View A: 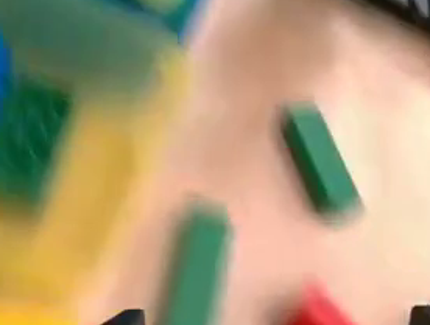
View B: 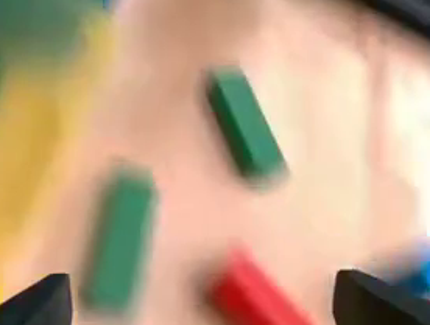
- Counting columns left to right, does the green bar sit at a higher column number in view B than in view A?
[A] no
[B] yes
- [A] no
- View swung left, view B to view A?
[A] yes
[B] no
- [A] yes
